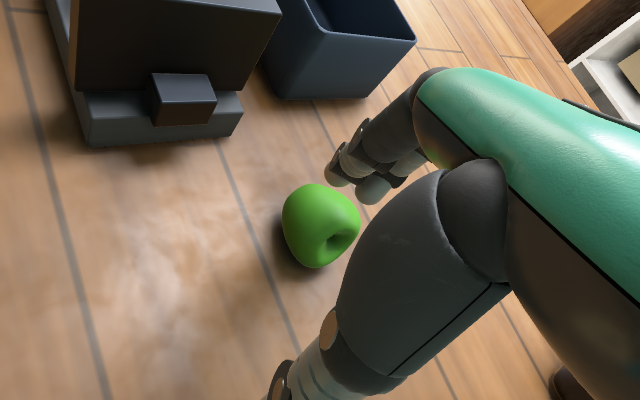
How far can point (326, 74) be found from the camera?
389 millimetres

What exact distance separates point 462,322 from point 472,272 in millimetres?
17

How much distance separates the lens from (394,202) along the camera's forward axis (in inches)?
4.23

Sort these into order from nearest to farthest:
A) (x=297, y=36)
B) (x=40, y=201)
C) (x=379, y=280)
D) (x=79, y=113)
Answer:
(x=379, y=280), (x=40, y=201), (x=79, y=113), (x=297, y=36)

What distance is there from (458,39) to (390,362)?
2.242 ft

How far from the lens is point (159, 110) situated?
0.859ft

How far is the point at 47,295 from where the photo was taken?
23.3 cm

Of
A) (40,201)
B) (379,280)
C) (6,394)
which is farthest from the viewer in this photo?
(40,201)

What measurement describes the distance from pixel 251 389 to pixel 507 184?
23.3cm

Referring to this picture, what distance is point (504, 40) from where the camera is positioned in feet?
2.583

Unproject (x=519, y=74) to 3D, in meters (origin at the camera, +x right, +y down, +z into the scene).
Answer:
(0.364, -0.229, 0.746)

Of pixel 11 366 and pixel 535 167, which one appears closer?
pixel 535 167

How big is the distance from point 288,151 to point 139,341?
20.0cm

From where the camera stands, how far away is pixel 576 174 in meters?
0.076

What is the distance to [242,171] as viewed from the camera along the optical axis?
0.340 meters

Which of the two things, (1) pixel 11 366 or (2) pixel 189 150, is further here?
(2) pixel 189 150

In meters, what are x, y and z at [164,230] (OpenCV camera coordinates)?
(-0.108, 0.021, 0.284)

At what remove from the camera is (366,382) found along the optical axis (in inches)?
4.65

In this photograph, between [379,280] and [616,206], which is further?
[379,280]

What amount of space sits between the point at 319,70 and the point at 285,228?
6.26 inches

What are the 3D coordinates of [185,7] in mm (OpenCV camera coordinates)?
(-78, -111, 235)

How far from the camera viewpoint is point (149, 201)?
0.946ft

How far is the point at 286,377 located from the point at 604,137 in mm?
125
